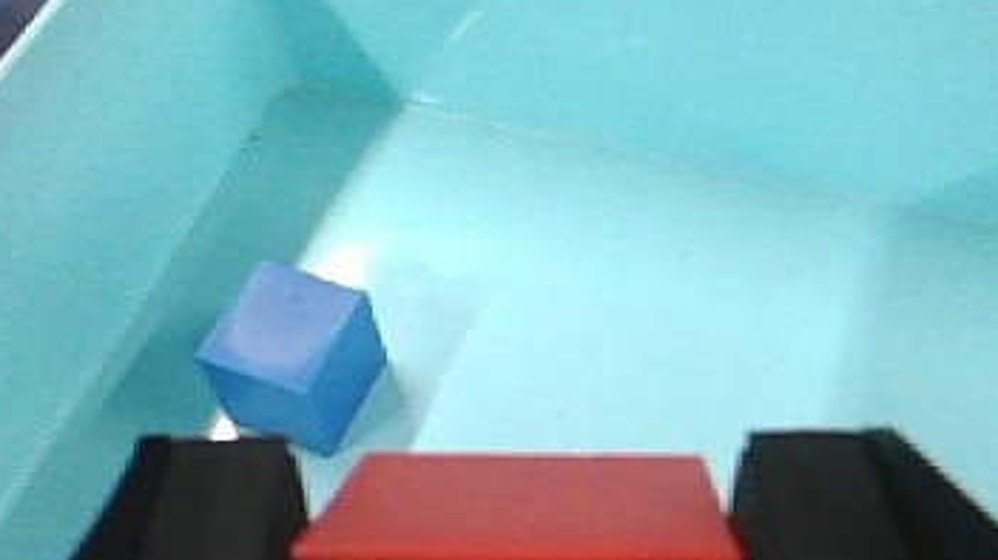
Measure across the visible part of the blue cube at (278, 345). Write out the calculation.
Real span: about 4.6 cm
Opposite edges: (223, 315), (367, 396)
Span in the image = sqrt((367 - 223)^2 + (396 - 315)^2) = 165 px
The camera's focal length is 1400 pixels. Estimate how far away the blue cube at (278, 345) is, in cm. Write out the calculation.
Depth = focal length * real span / span in the image = 1400 * 4.6 / 165 = 39.0 cm
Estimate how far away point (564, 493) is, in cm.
11.7
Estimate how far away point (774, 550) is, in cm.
9.5
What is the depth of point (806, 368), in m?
0.388
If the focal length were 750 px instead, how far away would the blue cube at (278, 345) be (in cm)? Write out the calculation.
Depth = focal length * real span / span in the image = 750 * 4.6 / 165 = 20.9 cm
